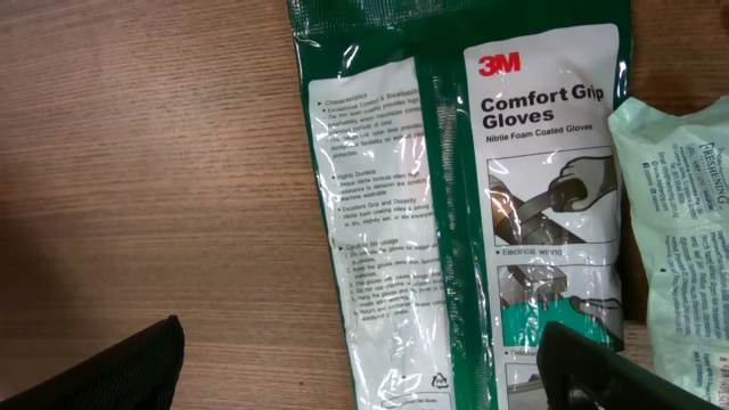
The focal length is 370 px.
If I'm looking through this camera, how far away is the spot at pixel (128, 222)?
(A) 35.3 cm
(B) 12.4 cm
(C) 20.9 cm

C

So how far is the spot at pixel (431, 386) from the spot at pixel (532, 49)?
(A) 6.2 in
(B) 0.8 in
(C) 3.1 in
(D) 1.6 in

A

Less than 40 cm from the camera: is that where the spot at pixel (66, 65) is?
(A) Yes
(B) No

A

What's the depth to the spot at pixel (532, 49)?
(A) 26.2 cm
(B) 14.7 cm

B

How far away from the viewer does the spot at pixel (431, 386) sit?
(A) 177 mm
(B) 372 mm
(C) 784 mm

A

